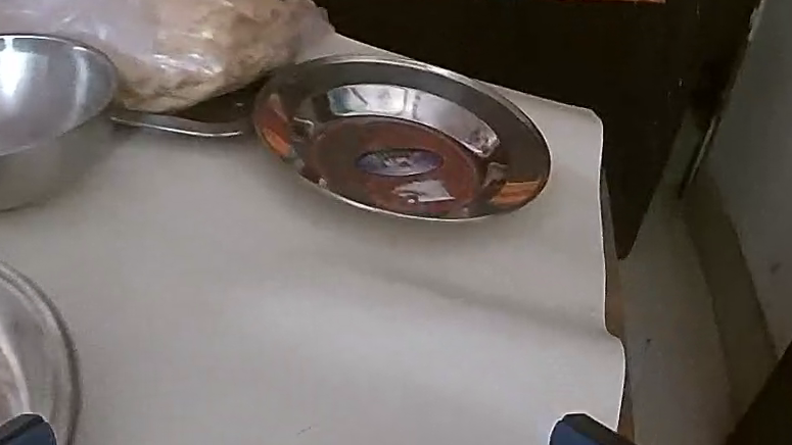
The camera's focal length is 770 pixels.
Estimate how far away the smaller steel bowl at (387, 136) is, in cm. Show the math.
Physical size ≈ 15.7 cm
Edge pixels: (256, 106), (549, 171)
Size in pixels = √((549 − 256)² + (171 − 106)²) = 300 px
Depth = focal length × physical size ÷ size in pixels = 770 × 15.7 ÷ 300 = 40.3 cm
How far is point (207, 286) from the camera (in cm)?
31.7
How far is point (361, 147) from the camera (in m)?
0.416
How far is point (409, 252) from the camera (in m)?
0.349
